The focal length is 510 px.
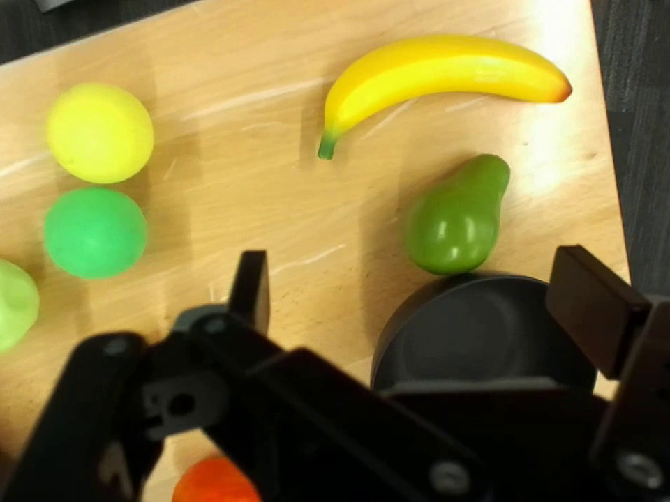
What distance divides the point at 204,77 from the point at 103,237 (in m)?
0.127

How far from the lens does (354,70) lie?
0.336 metres

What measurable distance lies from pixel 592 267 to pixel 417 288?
0.272 metres

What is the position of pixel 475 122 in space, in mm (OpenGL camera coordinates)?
(104, 95, -379)

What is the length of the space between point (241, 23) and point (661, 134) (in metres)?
1.255

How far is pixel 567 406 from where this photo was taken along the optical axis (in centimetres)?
8.9

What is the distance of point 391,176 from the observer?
0.382 metres

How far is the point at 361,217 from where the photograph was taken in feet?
1.275

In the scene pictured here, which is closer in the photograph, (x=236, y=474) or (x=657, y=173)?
(x=236, y=474)

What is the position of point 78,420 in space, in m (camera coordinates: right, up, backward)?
(-0.042, -0.028, -0.083)

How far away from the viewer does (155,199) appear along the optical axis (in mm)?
367

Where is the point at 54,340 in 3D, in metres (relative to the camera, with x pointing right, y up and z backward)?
(-0.212, -0.068, -0.387)

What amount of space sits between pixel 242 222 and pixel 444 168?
157 millimetres

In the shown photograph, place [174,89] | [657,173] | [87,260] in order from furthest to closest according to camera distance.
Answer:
[657,173] → [174,89] → [87,260]

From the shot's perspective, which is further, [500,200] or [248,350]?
[500,200]

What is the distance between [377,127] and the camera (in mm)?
371

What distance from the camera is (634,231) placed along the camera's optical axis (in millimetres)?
1312

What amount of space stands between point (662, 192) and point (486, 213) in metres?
1.198

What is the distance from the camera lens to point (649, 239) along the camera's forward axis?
52.05 inches

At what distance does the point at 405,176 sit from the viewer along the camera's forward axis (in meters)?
0.384

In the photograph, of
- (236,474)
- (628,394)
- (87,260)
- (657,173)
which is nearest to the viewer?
(628,394)

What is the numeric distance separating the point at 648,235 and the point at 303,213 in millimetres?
1252
